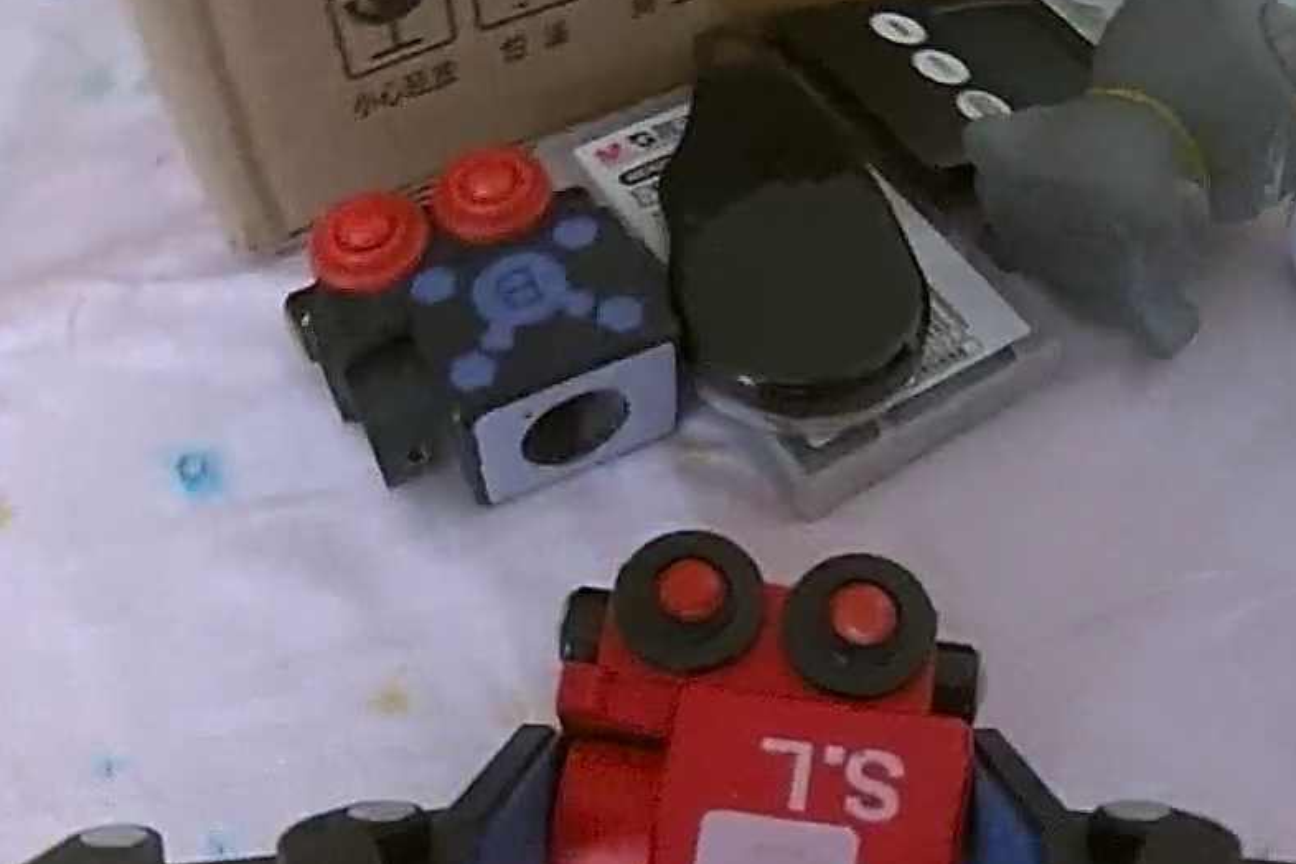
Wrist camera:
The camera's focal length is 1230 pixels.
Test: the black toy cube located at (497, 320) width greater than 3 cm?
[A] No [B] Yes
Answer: [B]
